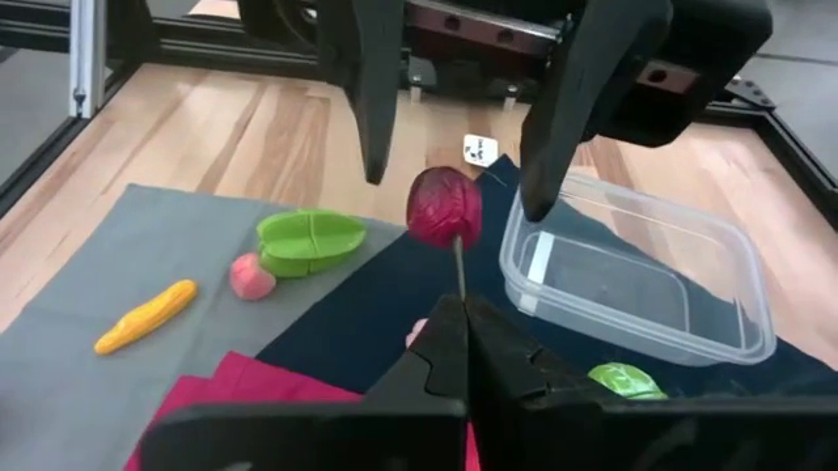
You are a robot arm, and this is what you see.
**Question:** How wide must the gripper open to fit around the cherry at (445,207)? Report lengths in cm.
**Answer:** 2.0

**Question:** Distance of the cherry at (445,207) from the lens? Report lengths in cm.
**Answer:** 11.0

